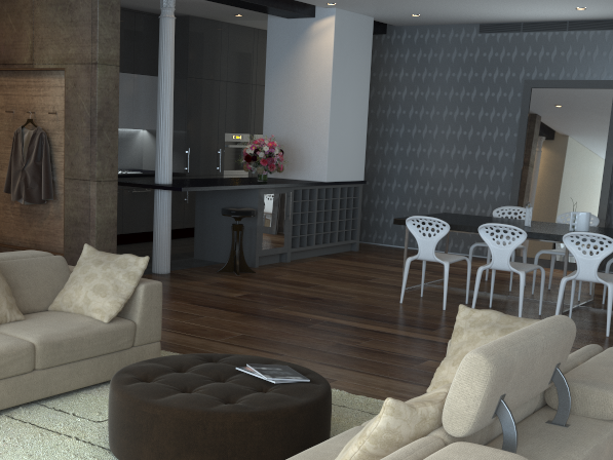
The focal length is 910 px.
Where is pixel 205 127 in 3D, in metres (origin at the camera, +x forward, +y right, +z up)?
(12.73, -1.40, 1.42)

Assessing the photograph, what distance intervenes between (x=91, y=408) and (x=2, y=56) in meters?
4.87

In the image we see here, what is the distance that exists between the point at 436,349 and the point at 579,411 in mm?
3495

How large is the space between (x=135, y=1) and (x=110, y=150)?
12.1 feet

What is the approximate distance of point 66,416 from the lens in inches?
182

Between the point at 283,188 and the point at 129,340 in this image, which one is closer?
the point at 129,340

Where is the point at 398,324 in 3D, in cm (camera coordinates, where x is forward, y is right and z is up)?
(748, 76, -78)

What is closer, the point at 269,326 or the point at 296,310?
the point at 269,326

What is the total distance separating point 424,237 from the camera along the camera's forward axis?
27.3 ft

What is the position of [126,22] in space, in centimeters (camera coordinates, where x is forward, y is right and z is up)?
(1184, -232, 268)

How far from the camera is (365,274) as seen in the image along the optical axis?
10.1 m

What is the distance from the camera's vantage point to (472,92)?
39.6 ft

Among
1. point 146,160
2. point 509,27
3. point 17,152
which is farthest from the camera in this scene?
point 146,160

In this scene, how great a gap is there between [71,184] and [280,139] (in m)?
3.92

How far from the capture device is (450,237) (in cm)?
1237

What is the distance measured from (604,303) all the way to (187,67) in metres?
6.30

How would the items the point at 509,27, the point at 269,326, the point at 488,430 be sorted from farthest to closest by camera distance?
the point at 509,27, the point at 269,326, the point at 488,430

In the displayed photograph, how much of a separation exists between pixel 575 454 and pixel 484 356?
1.77 ft

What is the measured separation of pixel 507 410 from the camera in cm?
264

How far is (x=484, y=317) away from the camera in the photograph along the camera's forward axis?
4238mm

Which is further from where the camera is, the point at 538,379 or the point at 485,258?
the point at 485,258

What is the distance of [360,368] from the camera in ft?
19.7

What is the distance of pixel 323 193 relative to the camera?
11325 mm
